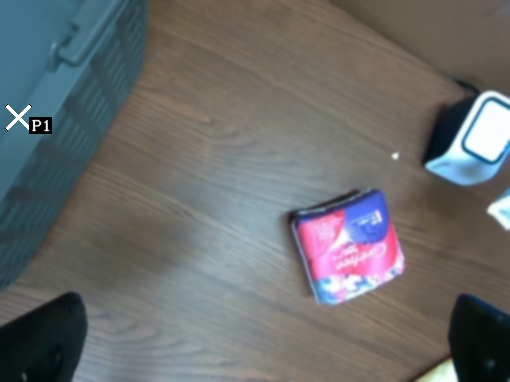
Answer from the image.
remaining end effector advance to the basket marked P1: 155mm
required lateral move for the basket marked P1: Left
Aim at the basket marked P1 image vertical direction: Up
